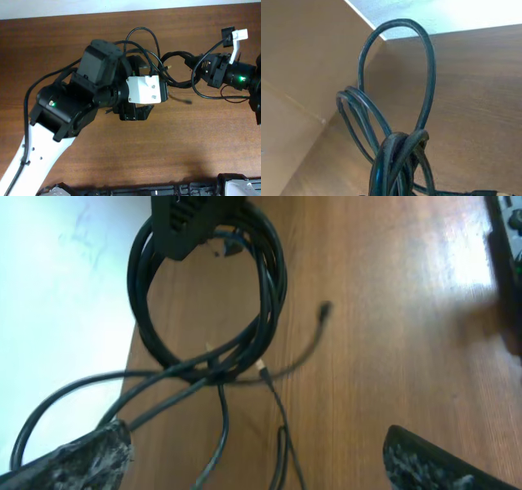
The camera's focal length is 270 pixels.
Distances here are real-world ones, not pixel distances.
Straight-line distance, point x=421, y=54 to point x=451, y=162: 42.6 centimeters.
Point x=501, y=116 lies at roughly 52.0 centimeters from the camera.
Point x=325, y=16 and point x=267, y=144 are 50.6 centimeters apart.
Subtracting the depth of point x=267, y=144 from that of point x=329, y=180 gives -13.7 centimeters.
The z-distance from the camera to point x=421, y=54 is 86.8 centimeters.
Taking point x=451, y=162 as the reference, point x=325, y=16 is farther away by 46.6 centimeters.
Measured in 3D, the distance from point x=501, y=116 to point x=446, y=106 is 14.8 centimeters.
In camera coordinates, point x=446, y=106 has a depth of 64.3 centimeters.
